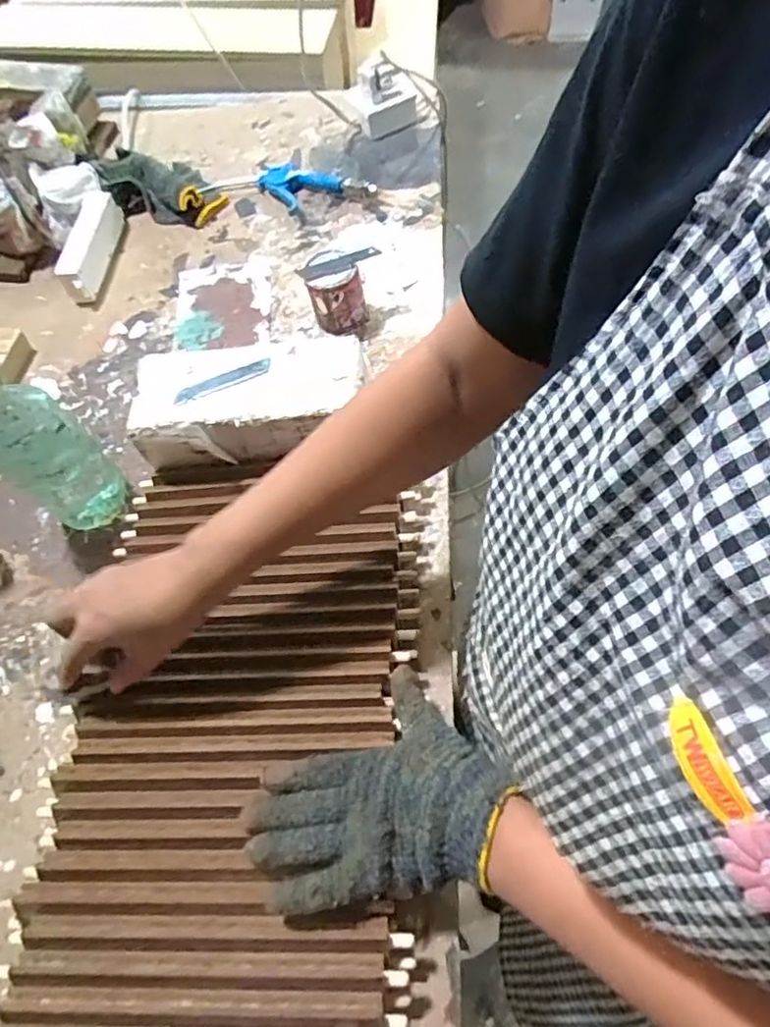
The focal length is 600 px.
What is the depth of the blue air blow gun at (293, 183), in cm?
89.6
